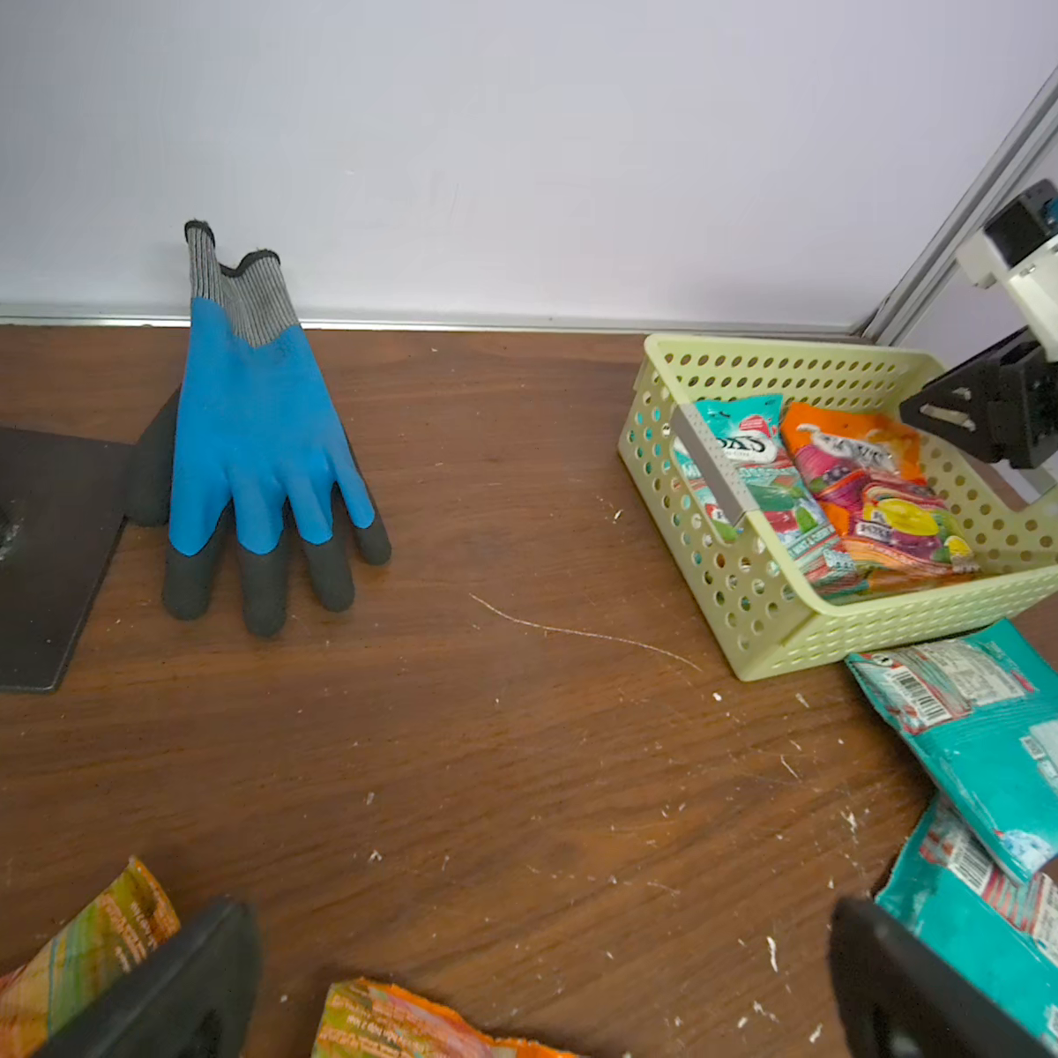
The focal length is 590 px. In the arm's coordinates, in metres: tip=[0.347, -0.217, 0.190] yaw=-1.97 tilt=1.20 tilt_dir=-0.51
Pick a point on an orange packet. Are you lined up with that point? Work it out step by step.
Orange packet: pixel (411, 1021)
Where the gripper would land if lowered straight down: (417, 1029)
Offset right in the image ≈ -0.002 m
Offset up in the image ≈ 0.002 m
Image right, in the arm's axes = (cos(yaw), sin(yaw)) = (cos(-1.97), sin(-1.97)) = (-0.389, -0.921)
Image up, in the arm's axes = (-sin(yaw), cos(yaw)) = (0.921, -0.389)
Move = offset right × image right + offset up × image up = -0.002 × (-0.389, -0.921) + 0.002 × (0.921, -0.389) = (0.003, 0.001) m
New position = tip + move = (0.347, -0.217) + (0.003, 0.001) = (0.350, -0.216) m
Distance to move = √(0.003² + 0.001²) = 0.003 m
Lined up (within 0.02 m)? 0.003 < 0.02, so yes
